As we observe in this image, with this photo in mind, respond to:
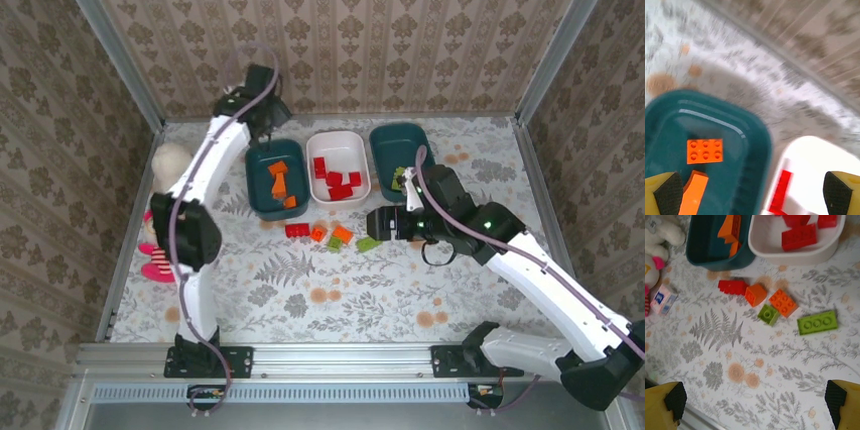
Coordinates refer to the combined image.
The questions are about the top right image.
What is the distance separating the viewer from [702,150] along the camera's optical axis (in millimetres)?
268

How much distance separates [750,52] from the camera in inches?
13.68

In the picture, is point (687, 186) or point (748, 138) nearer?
point (687, 186)

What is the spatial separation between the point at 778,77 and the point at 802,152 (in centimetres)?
13.9

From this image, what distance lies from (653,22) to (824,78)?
12.89 inches

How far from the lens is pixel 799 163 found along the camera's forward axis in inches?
13.32

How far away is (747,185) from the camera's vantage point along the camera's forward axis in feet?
0.899

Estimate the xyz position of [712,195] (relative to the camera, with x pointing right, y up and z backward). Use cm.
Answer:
(-5.7, -12.7, -28.1)

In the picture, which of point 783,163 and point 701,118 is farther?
point 783,163

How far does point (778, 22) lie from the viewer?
1.148 feet

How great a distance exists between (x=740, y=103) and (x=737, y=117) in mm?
56

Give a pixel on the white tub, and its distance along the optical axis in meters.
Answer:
[826, 157], 0.338 meters

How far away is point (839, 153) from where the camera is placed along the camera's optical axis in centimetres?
31.0

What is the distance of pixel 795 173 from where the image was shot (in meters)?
0.333

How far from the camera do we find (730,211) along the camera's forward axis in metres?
0.281

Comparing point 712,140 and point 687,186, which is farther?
point 712,140

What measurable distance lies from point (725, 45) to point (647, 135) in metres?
0.188

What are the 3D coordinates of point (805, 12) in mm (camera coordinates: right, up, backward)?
(82, 147, -307)
